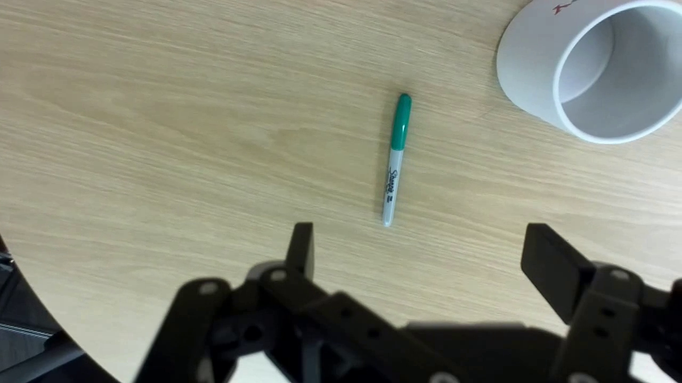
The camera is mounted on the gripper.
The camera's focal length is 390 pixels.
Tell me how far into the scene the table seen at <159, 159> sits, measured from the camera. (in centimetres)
about 38.1 cm
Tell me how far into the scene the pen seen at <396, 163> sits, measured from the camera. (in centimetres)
about 36.7 cm
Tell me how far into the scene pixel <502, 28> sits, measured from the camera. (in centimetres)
about 32.4 cm
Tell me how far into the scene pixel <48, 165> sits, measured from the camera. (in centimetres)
about 38.5 cm
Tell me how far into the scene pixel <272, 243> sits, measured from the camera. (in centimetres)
about 42.3 cm
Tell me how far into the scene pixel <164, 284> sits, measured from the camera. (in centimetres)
about 45.2 cm
